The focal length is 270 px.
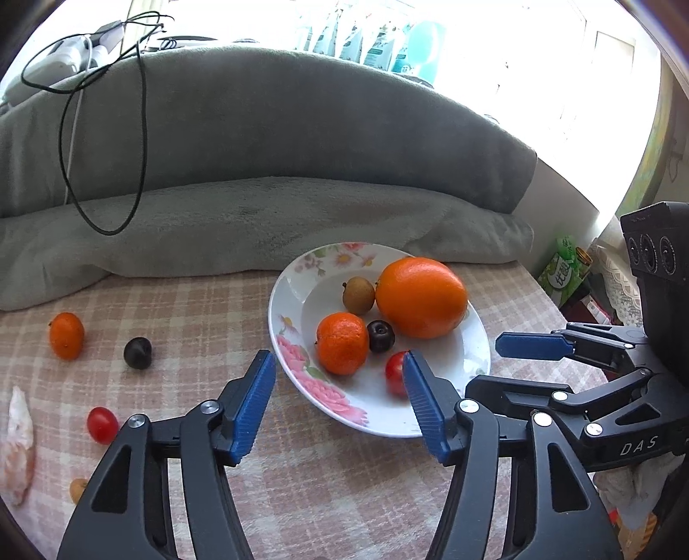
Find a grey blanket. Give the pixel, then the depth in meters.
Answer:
(280, 150), 0.216 meters

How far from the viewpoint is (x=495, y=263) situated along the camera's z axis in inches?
14.10

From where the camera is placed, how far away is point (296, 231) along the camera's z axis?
23.4cm

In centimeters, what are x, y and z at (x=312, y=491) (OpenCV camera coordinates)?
(-1.6, 12.2, 12.3)

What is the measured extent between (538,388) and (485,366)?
0.318 ft

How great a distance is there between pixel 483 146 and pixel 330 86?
21.4 centimetres

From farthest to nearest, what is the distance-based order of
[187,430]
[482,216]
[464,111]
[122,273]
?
[482,216] → [464,111] → [122,273] → [187,430]

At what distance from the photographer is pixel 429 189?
302 millimetres

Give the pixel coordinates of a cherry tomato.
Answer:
[395, 372]

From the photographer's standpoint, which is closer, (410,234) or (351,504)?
(351,504)

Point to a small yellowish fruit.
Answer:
[77,489]

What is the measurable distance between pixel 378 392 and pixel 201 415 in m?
0.129

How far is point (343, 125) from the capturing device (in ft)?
0.709

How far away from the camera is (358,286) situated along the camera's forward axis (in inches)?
8.33

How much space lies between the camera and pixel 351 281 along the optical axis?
217 mm

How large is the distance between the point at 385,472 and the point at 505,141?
40.2cm

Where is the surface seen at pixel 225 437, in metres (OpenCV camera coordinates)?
(-0.033, 0.044, 0.063)

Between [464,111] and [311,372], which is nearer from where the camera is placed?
[311,372]

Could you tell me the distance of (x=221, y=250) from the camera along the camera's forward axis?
8.30 inches

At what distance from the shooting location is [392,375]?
16.6 cm
